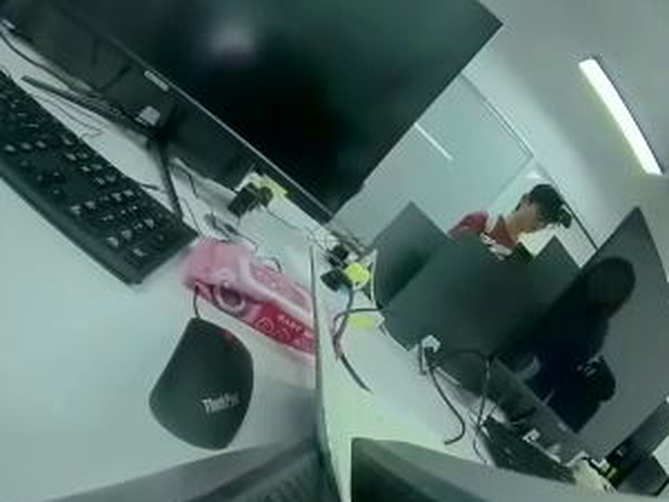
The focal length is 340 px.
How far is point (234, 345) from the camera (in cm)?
22.6
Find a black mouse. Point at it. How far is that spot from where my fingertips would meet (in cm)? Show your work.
Where the fingertips would meet: at (358, 428), depth ≈ 11.0 cm
Black mouse: at (210, 385), depth ≈ 17.7 cm
Ahead = object depth - fingertip depth = 17.7 - 11.0 = 6.7 cm
Right of the fingertips ≈ -7.8 cm
Down from the fingertips ≈ 0.9 cm
Total distance = sqrt(ahead^2 + right^2 + down^2) = sqrt(6.7^2 + (-7.8)^2 + 0.9^2) = 10.3 cm
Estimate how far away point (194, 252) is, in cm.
31.9
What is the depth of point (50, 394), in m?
0.122
